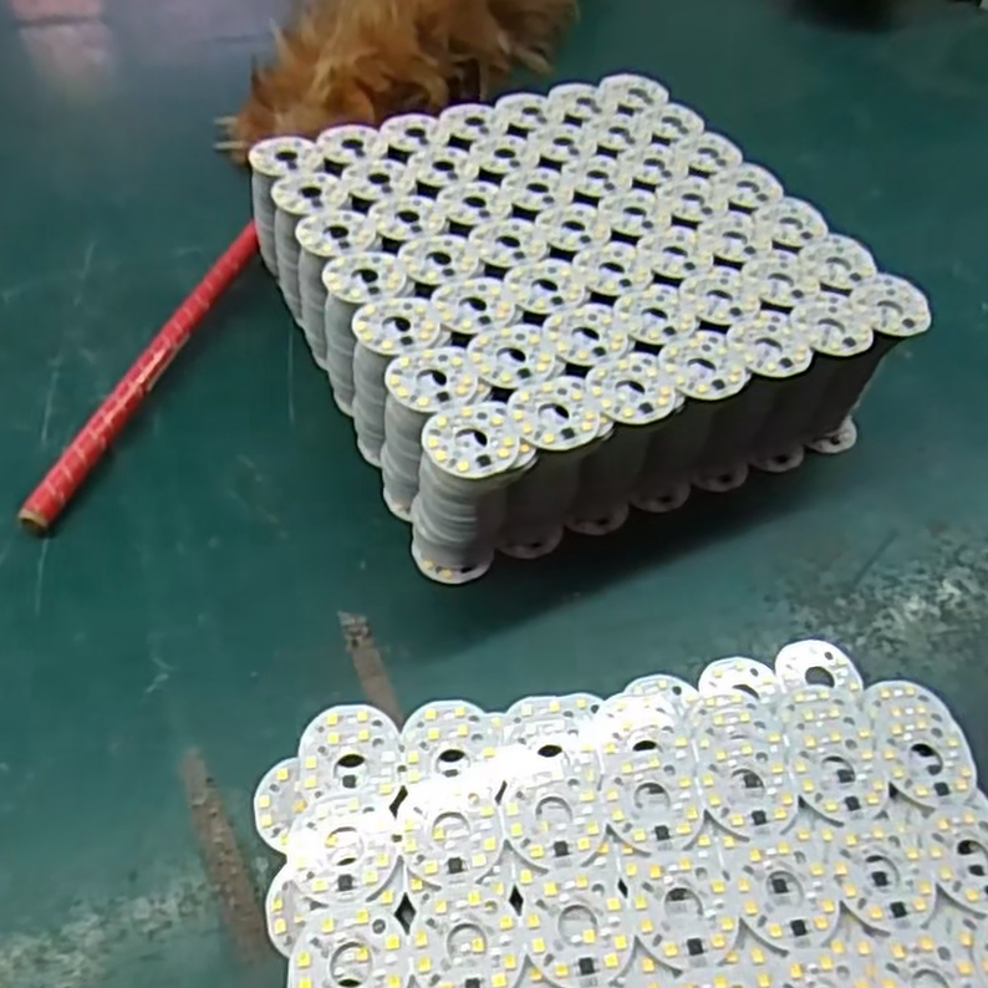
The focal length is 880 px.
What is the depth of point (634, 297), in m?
0.35
